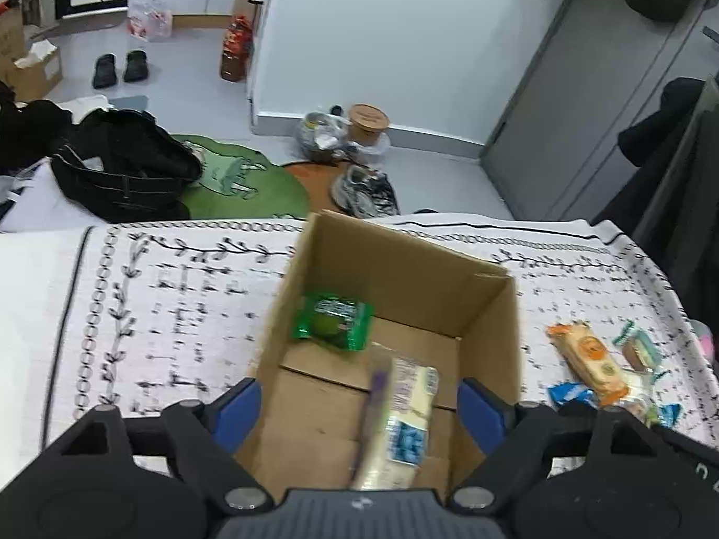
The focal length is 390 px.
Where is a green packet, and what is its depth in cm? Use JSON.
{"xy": [339, 321], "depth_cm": 28.4}
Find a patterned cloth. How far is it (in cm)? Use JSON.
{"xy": [164, 318], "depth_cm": 27.9}
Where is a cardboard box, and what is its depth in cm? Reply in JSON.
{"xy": [443, 307], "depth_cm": 30.6}
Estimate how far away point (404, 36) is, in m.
1.055
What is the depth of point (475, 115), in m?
1.356
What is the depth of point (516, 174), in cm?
133.4
